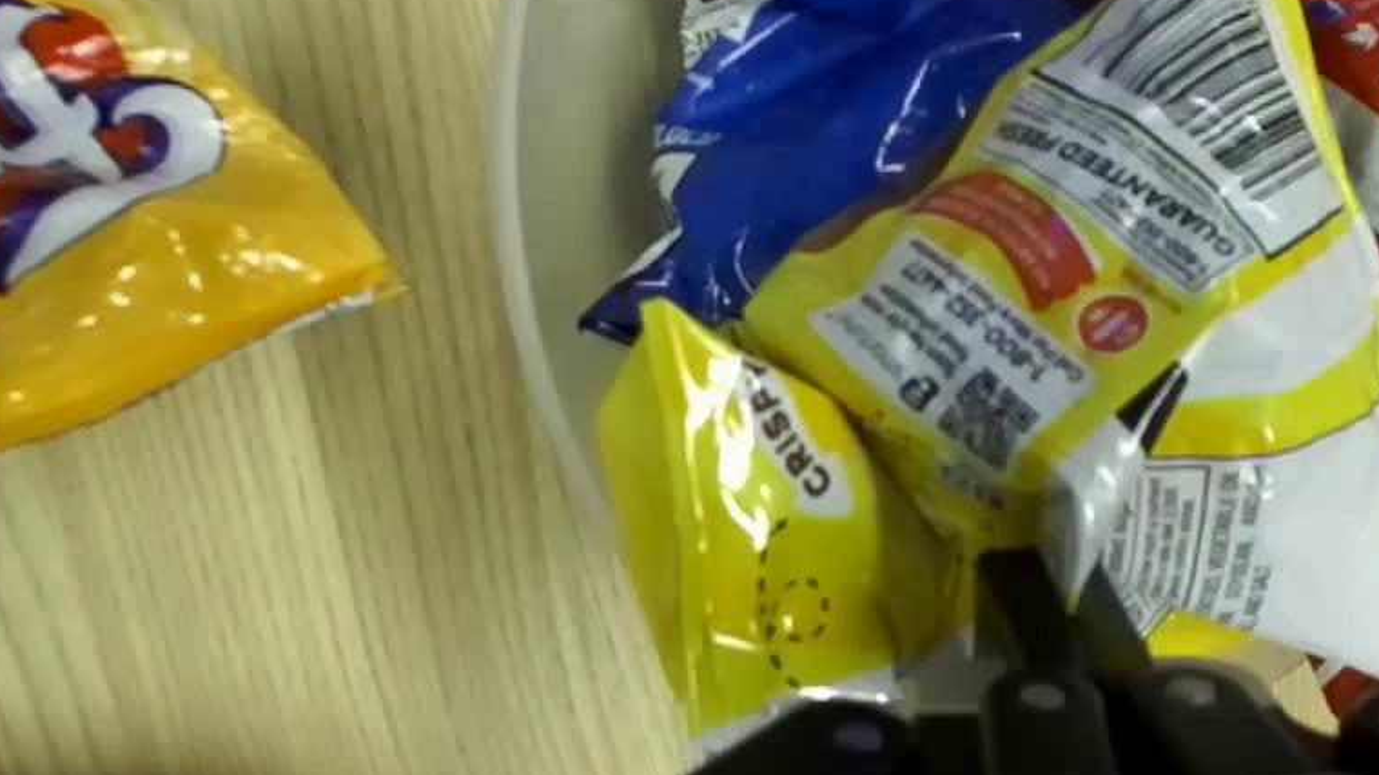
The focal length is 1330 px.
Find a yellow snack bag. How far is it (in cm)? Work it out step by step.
Position in the image: (784, 558)
Endpoints: (627, 551), (870, 465)
Size in the image = √((870 − 627)² + (551 − 465)²) = 258 px
Actual size ≈ 3.2 cm
Distance = focal length × actual size ÷ size in the image = 1330 × 3.2 ÷ 258 = 16.5 cm
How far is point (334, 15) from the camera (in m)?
0.233
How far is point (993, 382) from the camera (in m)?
0.160
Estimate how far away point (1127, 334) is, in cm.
15.6
